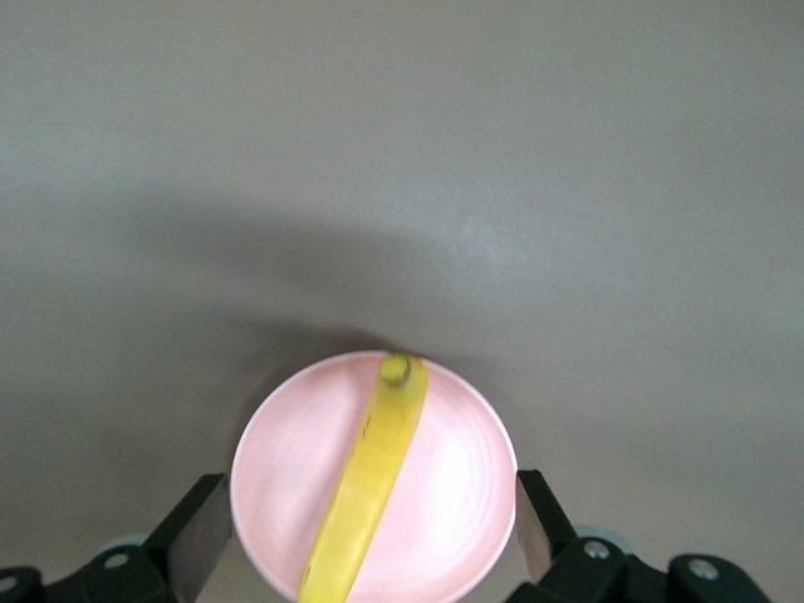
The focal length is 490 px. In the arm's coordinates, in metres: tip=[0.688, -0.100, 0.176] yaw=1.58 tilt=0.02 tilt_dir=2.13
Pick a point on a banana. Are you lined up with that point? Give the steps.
Banana: at (395, 407)
Going straight down, the gripper lands at: (382, 374)
Offset right in the image ≈ 0.008 m
Offset up in the image ≈ -0.019 m
Image right, in the arm's axes = (cos(yaw), sin(yaw)) = (cos(1.58), sin(1.58)) = (-0.009, 1.000)
Image up, in the arm's axes = (-sin(yaw), cos(yaw)) = (-1.000, -0.009)
Move = offset right * image right + offset up * image up = 0.008 * (-0.009, 1.000) + (-0.019) * (-1.000, -0.009) = (0.019, 0.008) m
New position = tip + move = (0.688, -0.100) + (0.019, 0.008) = (0.707, -0.092) m
Length of the move = sqrt(0.019^2 + 0.008^2) = 0.021 m
Lined up (within 0.02 m)? 0.021 >= 0.02, so no
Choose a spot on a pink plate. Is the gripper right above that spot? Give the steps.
Pink plate: at (442, 534)
Going straight down, the gripper lands at: (382, 374)
Offset right in the image ≈ 0.041 m
Offset up in the image ≈ -0.123 m
Image right, in the arm's axes = (cos(yaw), sin(yaw)) = (cos(1.58), sin(1.58)) = (-0.009, 1.000)
Image up, in the arm's axes = (-sin(yaw), cos(yaw)) = (-1.000, -0.009)
Move = offset right * image right + offset up * image up = 0.041 * (-0.009, 1.000) + (-0.123) * (-1.000, -0.009) = (0.123, 0.042) m
New position = tip + move = (0.688, -0.100) + (0.123, 0.042) = (0.811, -0.058) m
Length of the move = sqrt(0.123^2 + 0.042^2) = 0.130 m
Lined up (within 0.02 m)? 0.130 >= 0.02, so no
